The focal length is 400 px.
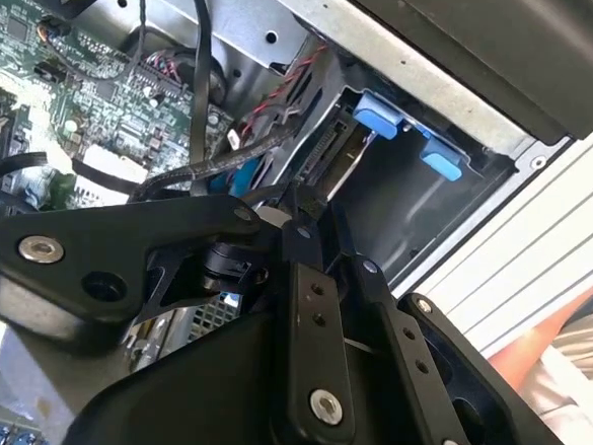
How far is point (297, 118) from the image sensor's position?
17.7 cm

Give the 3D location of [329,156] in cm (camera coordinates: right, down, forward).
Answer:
(1.3, -2.6, 15.7)

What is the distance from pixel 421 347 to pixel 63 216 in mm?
79

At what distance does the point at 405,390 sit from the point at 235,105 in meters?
0.252

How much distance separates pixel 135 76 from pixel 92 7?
4.7 centimetres

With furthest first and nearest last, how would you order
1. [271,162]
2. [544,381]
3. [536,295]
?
[544,381]
[536,295]
[271,162]

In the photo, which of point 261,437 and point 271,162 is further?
point 271,162

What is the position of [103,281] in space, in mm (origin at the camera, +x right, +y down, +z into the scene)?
(-34, 10, 71)

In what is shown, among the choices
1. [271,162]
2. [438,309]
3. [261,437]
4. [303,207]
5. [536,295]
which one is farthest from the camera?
[536,295]

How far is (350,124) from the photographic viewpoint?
0.150 m

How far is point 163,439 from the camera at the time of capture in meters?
0.055

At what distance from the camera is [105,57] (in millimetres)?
263

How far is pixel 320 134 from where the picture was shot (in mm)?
153

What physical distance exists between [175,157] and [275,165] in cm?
14.1

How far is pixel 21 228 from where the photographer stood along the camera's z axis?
0.069m

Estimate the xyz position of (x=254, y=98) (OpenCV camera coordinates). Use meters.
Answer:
(-0.030, -0.088, 0.287)

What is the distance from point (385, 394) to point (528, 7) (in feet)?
0.362

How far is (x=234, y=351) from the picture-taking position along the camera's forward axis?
0.246ft

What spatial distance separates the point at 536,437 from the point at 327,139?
112 millimetres

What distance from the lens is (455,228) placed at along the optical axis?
16.1cm

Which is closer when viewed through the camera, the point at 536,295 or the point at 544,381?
the point at 536,295

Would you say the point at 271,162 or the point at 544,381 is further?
the point at 544,381

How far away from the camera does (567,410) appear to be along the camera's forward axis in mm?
538
